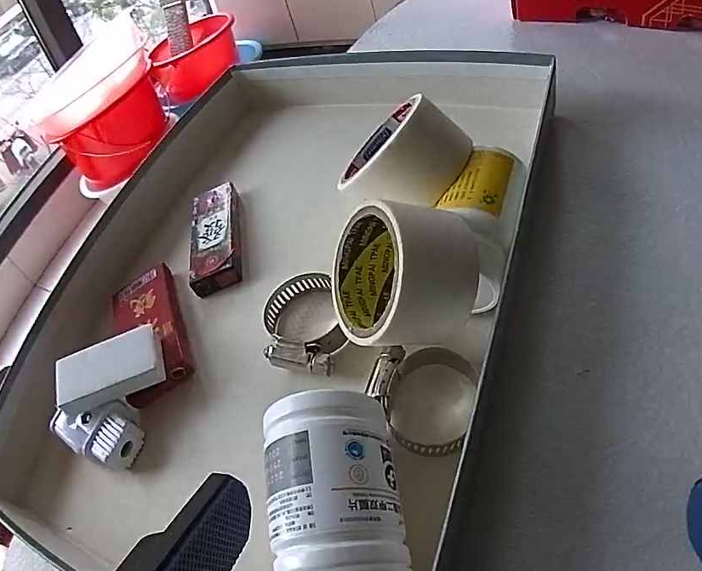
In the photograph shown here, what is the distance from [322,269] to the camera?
22.9cm

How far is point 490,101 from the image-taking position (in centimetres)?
27.4

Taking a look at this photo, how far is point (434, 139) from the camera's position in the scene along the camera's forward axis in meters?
0.191

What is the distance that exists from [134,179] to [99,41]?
1058 millimetres

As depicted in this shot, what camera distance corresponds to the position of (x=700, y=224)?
0.636ft

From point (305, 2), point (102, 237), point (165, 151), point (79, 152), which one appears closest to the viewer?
point (102, 237)

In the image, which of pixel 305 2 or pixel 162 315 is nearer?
pixel 162 315

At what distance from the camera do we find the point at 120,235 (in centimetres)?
26.2

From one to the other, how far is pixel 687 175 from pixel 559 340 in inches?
4.69

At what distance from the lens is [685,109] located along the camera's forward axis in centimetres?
24.4

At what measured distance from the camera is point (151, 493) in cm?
18.6

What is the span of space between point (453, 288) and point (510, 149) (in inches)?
4.85

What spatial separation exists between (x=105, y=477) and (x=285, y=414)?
0.110 m

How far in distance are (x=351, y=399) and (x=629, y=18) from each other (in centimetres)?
34.5

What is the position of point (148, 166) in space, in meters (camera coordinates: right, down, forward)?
(-0.117, -0.068, 0.277)

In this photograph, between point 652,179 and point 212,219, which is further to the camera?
point 212,219

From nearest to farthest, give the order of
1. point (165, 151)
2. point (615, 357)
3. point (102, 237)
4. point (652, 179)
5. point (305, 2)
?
point (615, 357) < point (652, 179) < point (102, 237) < point (165, 151) < point (305, 2)

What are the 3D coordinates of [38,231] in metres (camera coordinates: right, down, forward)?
(-0.908, -0.167, 1.304)

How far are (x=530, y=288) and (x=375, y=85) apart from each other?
165 millimetres

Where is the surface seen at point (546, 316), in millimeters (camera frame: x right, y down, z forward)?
(74, 12, 189)

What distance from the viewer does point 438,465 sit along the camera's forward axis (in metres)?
0.163

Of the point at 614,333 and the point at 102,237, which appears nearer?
the point at 614,333

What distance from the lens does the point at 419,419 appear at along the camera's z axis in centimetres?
17.5
